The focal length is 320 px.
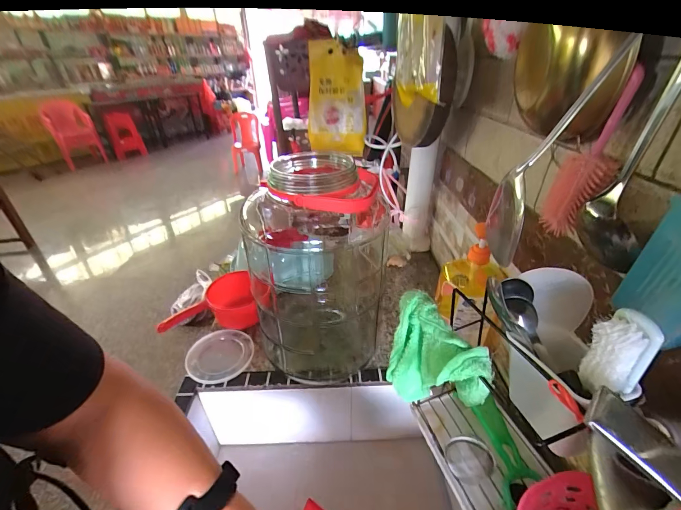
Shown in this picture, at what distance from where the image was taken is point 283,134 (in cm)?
128.9

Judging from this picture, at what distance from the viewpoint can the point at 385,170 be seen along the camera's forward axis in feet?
3.863

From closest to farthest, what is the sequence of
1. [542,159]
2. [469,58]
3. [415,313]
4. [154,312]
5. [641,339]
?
[641,339], [415,313], [542,159], [469,58], [154,312]

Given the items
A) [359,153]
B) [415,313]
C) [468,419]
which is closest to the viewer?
[415,313]

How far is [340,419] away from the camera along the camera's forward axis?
657mm

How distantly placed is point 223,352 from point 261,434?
198 mm

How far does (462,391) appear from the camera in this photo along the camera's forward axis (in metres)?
0.355

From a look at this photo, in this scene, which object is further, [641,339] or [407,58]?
[407,58]

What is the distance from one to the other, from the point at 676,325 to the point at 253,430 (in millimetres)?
703

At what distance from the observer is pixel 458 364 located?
12.66 inches

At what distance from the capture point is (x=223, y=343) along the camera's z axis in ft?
2.286

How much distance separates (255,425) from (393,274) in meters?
0.529

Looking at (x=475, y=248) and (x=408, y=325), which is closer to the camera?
(x=408, y=325)

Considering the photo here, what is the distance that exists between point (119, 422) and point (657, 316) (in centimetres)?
45.6

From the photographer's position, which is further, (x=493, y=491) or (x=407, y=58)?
(x=407, y=58)

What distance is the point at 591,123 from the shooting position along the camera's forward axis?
1.165 ft

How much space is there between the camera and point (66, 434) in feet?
0.833

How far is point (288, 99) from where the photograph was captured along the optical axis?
93.94 inches

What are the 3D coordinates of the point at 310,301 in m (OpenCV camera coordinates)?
(-0.071, 0.108, 0.734)

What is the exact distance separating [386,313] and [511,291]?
1.561ft

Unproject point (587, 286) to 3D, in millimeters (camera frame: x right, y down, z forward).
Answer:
(237, 30, 303)

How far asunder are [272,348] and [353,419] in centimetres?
22.3

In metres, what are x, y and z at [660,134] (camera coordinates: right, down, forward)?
(0.295, -0.112, 0.292)
